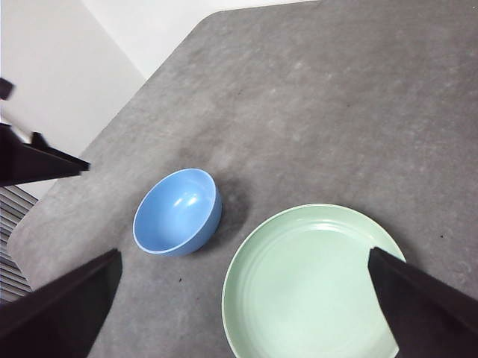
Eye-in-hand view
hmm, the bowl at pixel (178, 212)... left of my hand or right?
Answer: Left.
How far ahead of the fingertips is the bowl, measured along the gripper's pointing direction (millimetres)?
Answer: 363 millimeters.
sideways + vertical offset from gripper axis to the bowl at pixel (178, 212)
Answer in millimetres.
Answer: Left: 104 millimeters; down: 167 millimeters.
